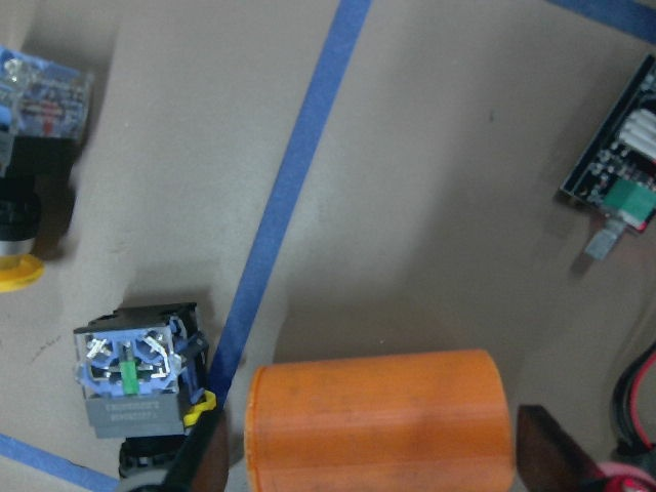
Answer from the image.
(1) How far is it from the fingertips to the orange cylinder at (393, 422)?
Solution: 1.8 centimeters
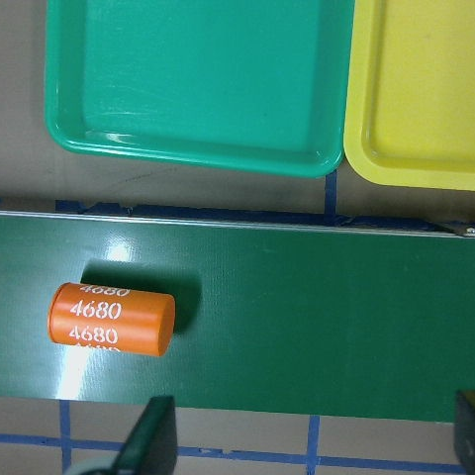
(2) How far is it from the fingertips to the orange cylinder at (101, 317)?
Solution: 21.3 centimeters
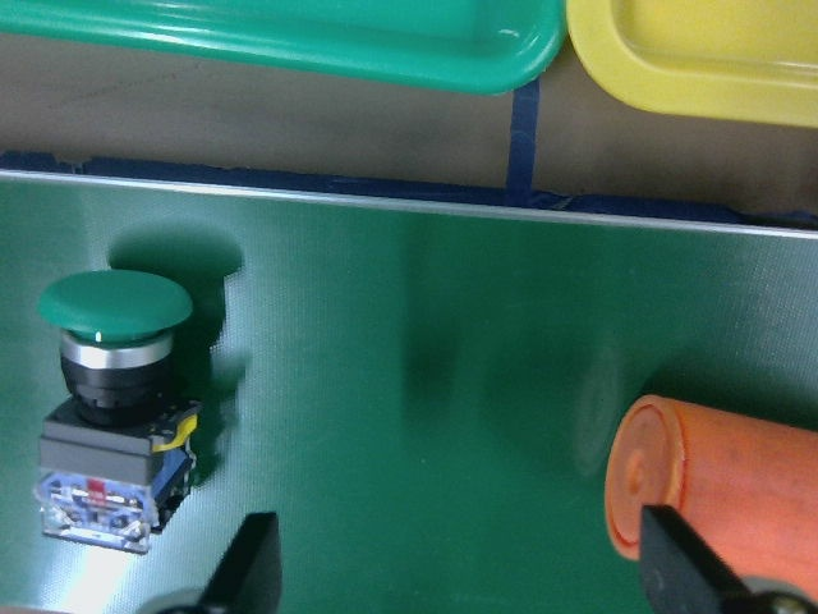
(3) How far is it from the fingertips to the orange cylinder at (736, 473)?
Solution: 7.4 centimeters
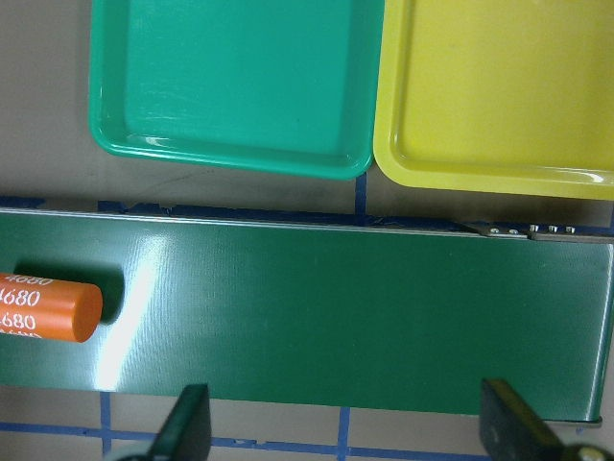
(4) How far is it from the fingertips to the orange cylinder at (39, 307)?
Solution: 26.8 centimeters
